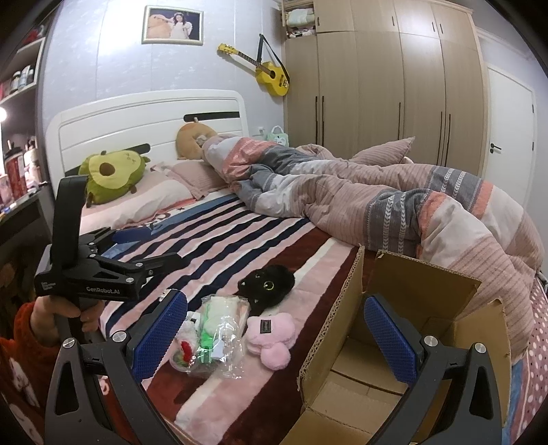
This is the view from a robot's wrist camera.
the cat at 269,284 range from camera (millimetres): 369
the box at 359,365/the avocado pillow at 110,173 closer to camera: box
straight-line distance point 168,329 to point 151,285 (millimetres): 413
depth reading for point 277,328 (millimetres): 290
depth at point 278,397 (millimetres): 222
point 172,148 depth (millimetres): 1114
